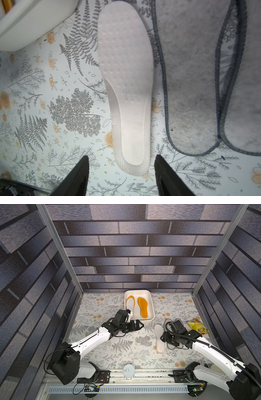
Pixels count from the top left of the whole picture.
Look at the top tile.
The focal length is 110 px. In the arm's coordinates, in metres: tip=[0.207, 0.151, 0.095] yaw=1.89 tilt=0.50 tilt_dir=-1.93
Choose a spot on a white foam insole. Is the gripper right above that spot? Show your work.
White foam insole: at (125, 67)
Spot straight below the gripper: (141, 126)
Offset right in the image ≈ -0.027 m
Offset up in the image ≈ 0.082 m
Image right, in the arm's axes = (cos(yaw), sin(yaw)) = (cos(1.89), sin(1.89)) = (-0.314, 0.949)
Image up, in the arm's axes = (-sin(yaw), cos(yaw)) = (-0.949, -0.314)
Move = offset right * image right + offset up * image up = -0.027 * (-0.314, 0.949) + 0.082 * (-0.949, -0.314) = (-0.069, -0.051) m
New position = tip + move = (0.207, 0.151) + (-0.069, -0.051) = (0.138, 0.100) m
Length of the move = sqrt((-0.069)^2 + (-0.051)^2) = 0.086 m
Lined up (within 0.02 m)? 0.086 >= 0.02, so no
